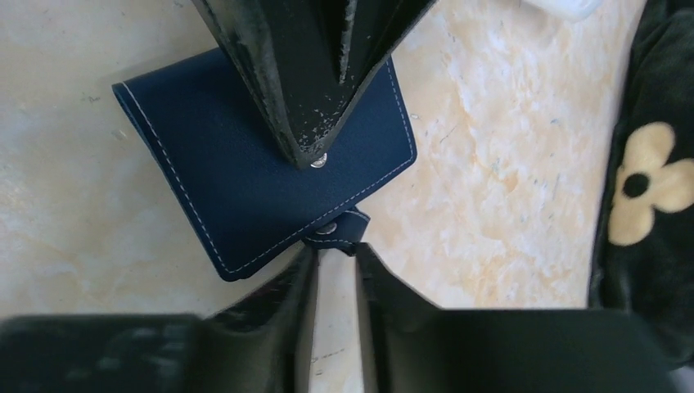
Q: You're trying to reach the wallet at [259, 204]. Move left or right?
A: left
